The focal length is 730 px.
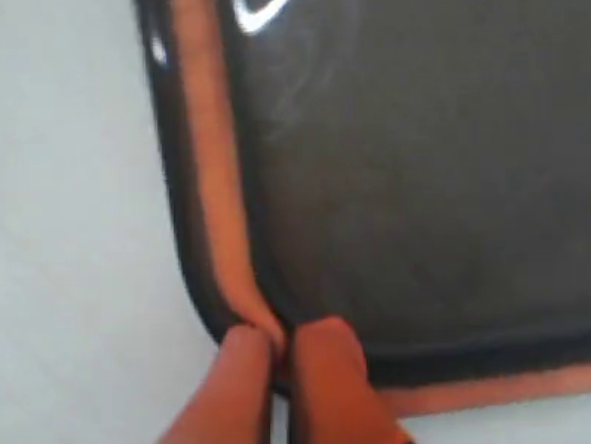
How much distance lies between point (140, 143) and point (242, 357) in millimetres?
40

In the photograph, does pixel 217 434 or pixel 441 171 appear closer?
pixel 217 434

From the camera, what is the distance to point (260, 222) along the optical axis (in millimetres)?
128

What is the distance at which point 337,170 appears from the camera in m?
0.129

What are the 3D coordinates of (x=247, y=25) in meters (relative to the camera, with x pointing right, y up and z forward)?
(-0.008, 0.032, 0.118)

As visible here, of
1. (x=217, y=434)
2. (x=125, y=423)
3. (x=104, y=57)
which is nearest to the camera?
(x=217, y=434)

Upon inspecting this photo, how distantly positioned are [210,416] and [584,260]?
88 mm

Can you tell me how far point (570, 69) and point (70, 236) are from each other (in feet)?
0.302

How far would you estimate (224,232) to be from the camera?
0.124m

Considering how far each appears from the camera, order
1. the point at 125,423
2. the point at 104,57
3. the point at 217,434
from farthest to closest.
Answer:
1. the point at 125,423
2. the point at 104,57
3. the point at 217,434

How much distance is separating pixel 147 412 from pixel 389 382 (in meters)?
0.045

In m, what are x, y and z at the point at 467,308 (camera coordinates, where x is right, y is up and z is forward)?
(0.033, -0.016, 0.142)

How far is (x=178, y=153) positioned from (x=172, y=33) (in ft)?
0.064

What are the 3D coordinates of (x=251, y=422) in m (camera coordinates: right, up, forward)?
(-0.005, -0.023, 0.087)

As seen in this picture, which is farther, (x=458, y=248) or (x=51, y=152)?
(x=458, y=248)

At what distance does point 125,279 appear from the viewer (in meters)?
0.126

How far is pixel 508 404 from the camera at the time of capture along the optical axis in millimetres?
151

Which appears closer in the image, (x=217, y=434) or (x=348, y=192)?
(x=217, y=434)

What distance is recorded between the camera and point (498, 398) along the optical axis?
0.143 m

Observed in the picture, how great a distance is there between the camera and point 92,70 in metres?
0.113

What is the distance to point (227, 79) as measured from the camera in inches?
4.71

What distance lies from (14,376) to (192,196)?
44 mm

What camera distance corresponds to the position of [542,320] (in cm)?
14.6
